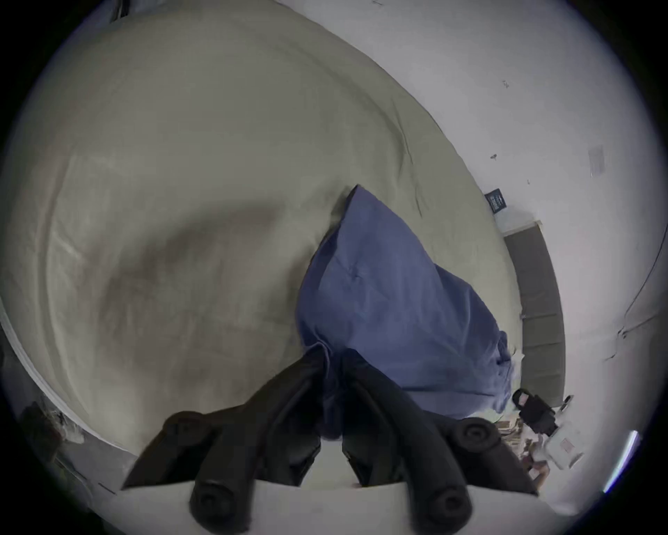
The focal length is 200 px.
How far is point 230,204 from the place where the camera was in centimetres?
8.9

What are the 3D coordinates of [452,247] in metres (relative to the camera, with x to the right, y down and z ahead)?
(0.172, -0.031, 0.255)

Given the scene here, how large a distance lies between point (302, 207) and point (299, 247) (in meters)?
0.026

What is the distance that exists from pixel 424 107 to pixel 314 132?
3.093 feet

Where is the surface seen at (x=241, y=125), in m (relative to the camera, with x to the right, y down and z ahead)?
(-0.062, -0.095, 0.099)

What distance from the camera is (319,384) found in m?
0.078

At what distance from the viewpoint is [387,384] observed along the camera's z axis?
6.7cm

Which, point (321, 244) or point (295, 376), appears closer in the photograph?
point (295, 376)

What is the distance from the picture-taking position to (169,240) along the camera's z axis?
0.225ft

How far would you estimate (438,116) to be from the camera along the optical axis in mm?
676

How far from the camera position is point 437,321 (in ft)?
0.564

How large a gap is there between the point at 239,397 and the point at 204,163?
12.1 cm

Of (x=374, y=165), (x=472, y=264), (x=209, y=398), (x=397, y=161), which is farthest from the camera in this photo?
(x=472, y=264)

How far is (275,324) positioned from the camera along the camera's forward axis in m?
0.092

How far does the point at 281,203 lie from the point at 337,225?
4.0 cm

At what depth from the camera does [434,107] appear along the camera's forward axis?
0.644 m

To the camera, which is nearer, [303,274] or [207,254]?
[207,254]

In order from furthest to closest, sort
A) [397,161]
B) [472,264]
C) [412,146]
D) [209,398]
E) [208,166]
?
[472,264] → [412,146] → [397,161] → [208,166] → [209,398]

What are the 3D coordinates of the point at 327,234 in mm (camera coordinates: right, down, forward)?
(-5, -22, 123)

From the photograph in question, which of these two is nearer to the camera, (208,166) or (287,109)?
(208,166)

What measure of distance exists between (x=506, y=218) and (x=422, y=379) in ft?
4.723

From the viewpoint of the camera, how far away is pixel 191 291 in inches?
2.82

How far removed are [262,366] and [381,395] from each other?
56mm
